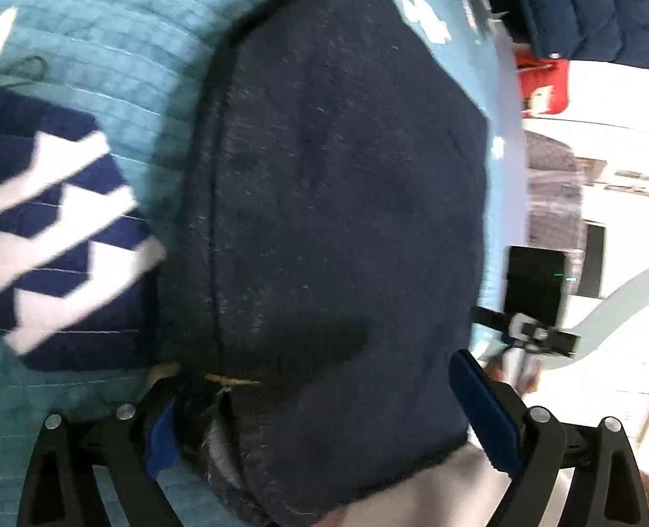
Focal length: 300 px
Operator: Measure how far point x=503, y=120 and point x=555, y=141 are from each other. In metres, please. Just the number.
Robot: 0.228
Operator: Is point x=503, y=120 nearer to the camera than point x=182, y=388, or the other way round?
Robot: point x=182, y=388
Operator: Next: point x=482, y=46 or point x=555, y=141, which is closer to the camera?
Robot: point x=482, y=46
